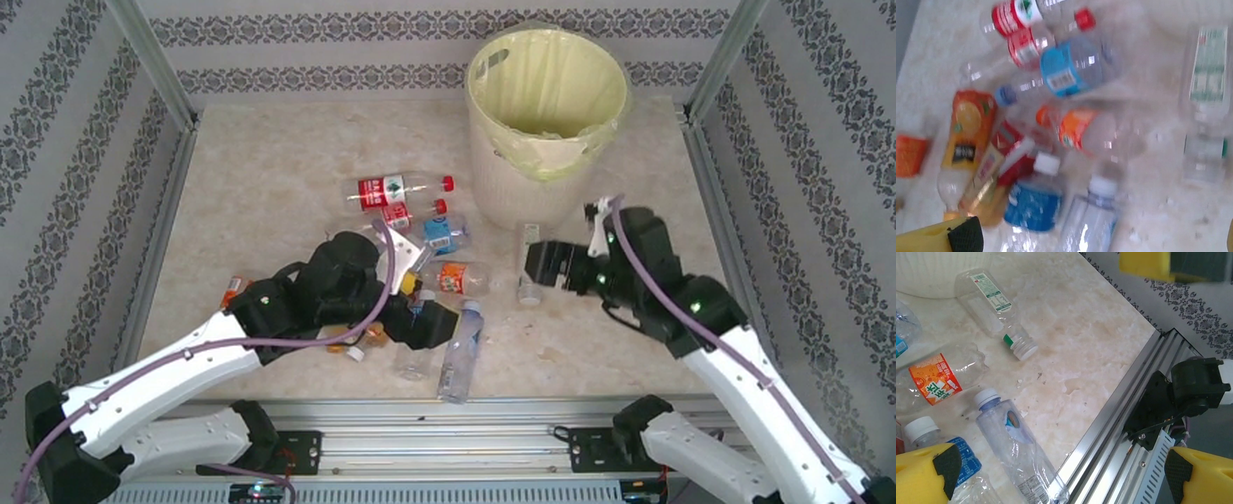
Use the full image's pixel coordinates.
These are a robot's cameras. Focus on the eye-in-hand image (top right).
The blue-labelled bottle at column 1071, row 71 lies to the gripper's left.
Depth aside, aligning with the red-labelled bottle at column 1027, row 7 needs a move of 11.0 centimeters left and 4.7 centimeters up.
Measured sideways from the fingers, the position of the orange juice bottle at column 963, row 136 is 20.8 centimeters left.
